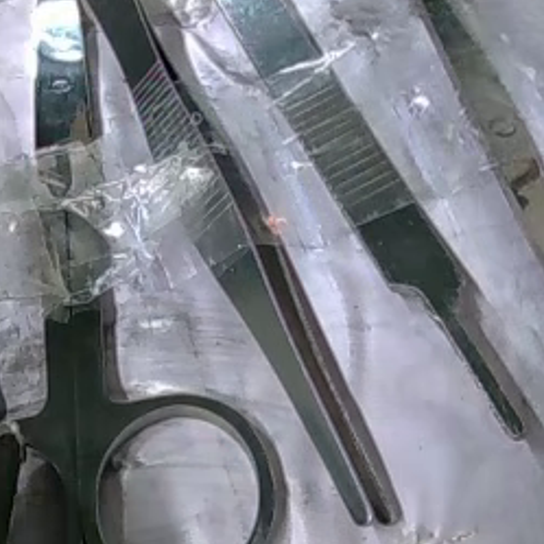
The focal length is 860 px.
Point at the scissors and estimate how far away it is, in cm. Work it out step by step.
Location: (86, 422)
Edges: (42, 457), (279, 473)
Apparent size = sqrt((279 - 42)^2 + (473 - 457)^2) = 238 px
Real size ≈ 2.8 cm
Distance from the camera = focal length * real size / apparent size = 860 * 2.8 / 238 = 10.1 cm
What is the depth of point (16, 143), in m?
0.133
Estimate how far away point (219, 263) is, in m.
0.116
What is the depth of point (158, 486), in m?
0.100
